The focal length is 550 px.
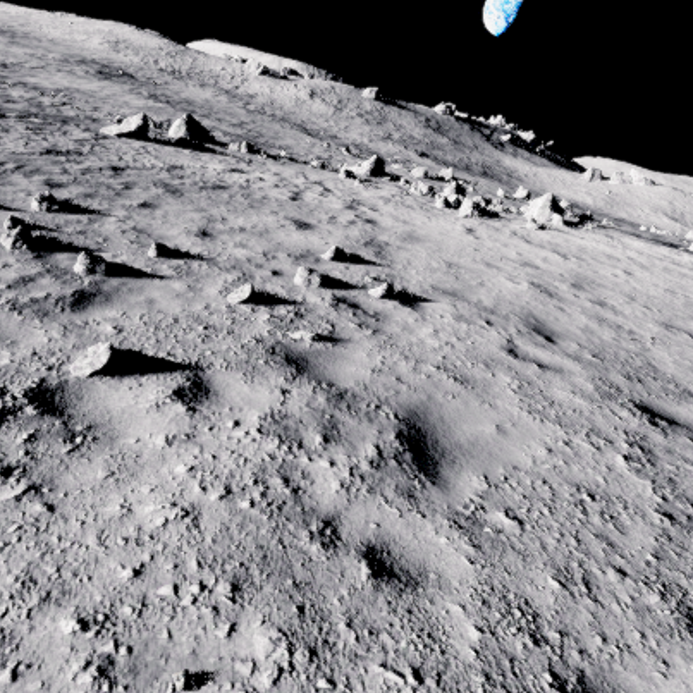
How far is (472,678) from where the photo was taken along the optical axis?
2707 millimetres

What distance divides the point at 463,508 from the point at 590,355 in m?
4.32

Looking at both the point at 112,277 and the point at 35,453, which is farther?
the point at 112,277

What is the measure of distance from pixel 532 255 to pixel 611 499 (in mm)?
9955

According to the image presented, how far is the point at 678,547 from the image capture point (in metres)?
3.84

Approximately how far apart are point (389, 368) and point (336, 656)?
338cm

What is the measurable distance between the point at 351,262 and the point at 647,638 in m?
7.67

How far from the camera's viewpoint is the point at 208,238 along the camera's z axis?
9831 mm

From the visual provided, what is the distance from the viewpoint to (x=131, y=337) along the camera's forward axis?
18.3ft

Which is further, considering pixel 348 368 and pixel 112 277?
pixel 112 277

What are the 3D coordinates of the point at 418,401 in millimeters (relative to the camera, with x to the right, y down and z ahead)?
(709, 513, 5241)

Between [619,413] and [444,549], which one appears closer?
[444,549]

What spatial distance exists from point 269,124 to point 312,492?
187 ft

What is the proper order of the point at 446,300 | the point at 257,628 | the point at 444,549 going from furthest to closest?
the point at 446,300 → the point at 444,549 → the point at 257,628

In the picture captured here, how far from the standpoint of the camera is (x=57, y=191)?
11.3 meters

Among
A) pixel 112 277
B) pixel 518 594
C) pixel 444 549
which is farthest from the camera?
pixel 112 277

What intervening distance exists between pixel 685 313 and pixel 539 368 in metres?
5.55

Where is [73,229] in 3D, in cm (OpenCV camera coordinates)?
(-417, -183, 884)

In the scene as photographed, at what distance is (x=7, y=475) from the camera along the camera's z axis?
354cm

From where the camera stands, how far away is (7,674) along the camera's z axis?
2.46 m

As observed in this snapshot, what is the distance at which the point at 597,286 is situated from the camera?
1108cm

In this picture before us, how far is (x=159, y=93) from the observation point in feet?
185

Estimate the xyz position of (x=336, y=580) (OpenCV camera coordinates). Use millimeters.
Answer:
(-41, 1284, 3137)
